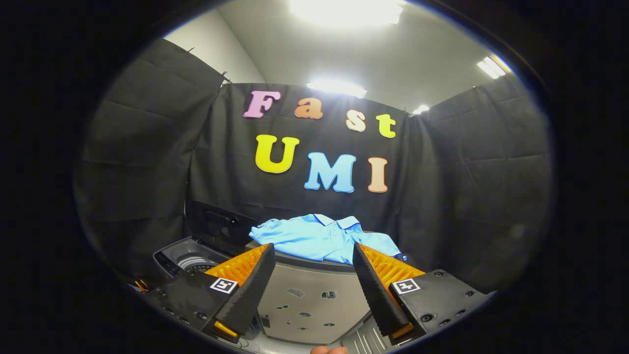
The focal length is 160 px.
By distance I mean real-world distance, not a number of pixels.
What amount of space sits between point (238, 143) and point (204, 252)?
880mm

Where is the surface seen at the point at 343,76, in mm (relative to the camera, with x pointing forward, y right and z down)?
(1971, 391, -1866)

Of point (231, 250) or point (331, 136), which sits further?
point (331, 136)

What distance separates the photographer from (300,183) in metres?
1.131

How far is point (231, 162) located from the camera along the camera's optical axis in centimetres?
101.9

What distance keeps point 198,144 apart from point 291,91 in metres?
0.907

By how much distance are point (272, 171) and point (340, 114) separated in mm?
737

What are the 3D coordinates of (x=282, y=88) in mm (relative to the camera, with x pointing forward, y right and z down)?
(1118, -316, -902)

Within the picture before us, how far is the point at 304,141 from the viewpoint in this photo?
115.1 cm

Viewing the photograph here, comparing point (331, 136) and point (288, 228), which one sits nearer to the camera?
point (288, 228)

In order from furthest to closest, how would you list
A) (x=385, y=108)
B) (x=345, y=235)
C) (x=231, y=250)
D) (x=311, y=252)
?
(x=385, y=108) > (x=231, y=250) > (x=345, y=235) > (x=311, y=252)

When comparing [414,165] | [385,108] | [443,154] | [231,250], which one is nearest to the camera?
[231,250]

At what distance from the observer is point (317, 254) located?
0.303m

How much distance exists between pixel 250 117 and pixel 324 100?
2.052ft

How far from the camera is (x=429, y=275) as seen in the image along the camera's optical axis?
63 mm

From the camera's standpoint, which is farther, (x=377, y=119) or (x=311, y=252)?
(x=377, y=119)

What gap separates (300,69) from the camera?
187.3 cm

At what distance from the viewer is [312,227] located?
0.455 metres

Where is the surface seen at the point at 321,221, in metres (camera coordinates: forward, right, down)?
(0.514, 0.009, 0.163)

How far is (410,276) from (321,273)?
26.6 centimetres

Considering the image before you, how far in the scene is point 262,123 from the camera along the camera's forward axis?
110.9 cm

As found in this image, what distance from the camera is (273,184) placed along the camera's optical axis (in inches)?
43.64

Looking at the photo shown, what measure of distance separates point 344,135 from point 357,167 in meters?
0.297
